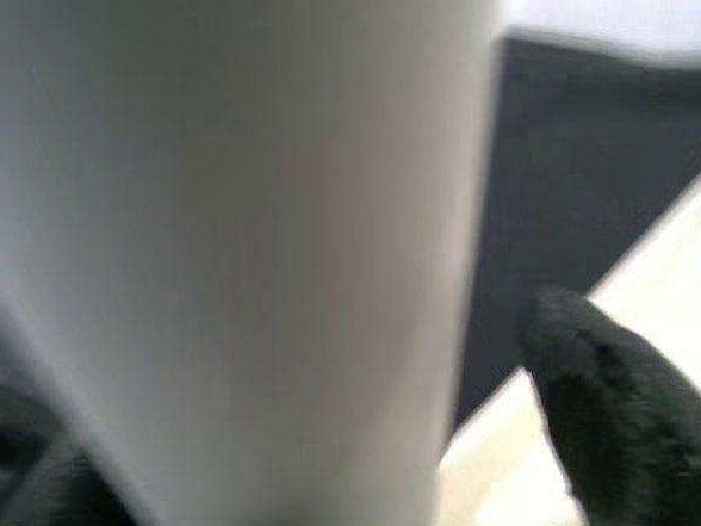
Between the surface at (146, 305) and the surface at (599, 439), what's the distance?
A: 3.4 centimeters
B: 11.3 centimeters
C: 6.2 centimeters
D: 20.7 centimeters
C: 6.2 centimeters
Could you estimate how far the surface at (168, 400) is from the camera?
A: 3.2 centimeters
B: 6.1 centimeters
B: 6.1 centimeters
I want to know how far the surface at (377, 361) is from the camera.
A: 22.4 centimeters
B: 42.0 centimeters
C: 11.9 centimeters
D: 6.4 centimeters
D: 6.4 centimeters
Estimate the camera's range to the surface at (281, 422).
A: 6.3 centimeters
B: 3.4 centimeters
C: 21.1 centimeters
D: 11.5 centimeters
A: 6.3 centimeters
